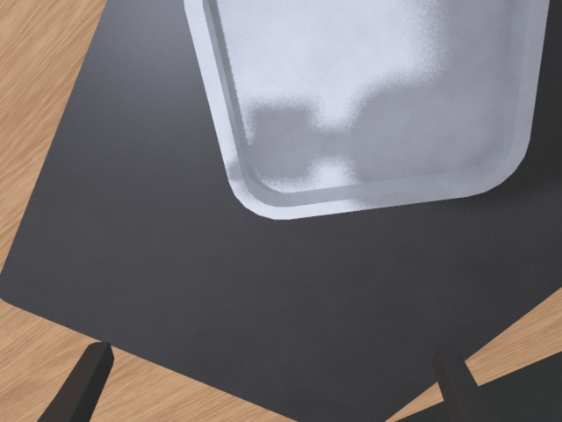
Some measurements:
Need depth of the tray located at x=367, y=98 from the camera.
21.5 cm
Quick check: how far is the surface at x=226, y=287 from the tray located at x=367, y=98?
14.9 cm
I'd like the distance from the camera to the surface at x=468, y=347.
31.1 cm
